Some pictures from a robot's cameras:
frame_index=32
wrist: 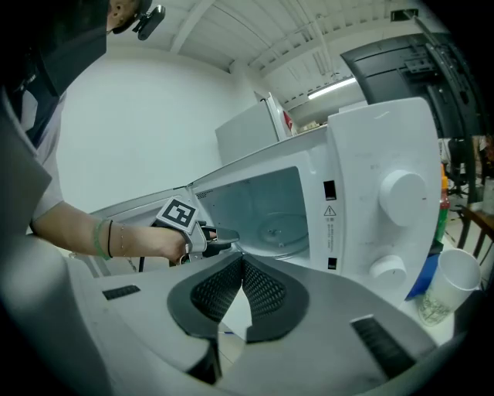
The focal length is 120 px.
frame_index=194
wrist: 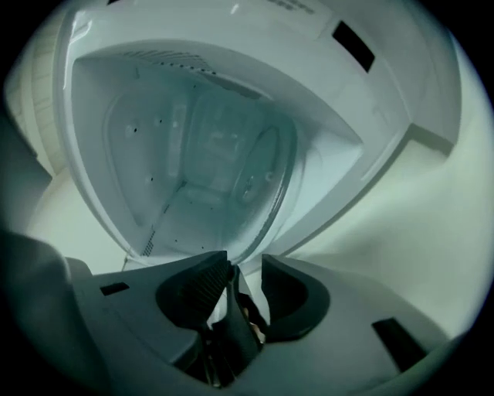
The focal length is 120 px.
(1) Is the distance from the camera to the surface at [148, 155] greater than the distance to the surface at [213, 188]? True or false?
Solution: false
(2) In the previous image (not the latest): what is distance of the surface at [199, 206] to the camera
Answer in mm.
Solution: 325
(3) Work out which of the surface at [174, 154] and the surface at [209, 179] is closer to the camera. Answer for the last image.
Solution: surface at [174, 154]
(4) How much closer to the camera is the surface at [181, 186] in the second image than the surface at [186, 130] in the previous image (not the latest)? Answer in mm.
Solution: 528
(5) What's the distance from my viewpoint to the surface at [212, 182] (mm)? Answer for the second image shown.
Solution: 353
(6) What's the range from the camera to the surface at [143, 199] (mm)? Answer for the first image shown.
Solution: 218
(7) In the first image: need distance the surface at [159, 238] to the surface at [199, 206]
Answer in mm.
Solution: 166
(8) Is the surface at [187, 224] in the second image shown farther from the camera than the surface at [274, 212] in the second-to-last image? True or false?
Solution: false
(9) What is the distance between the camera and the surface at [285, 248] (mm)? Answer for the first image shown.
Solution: 256
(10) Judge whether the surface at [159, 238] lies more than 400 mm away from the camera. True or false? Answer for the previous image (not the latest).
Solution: false
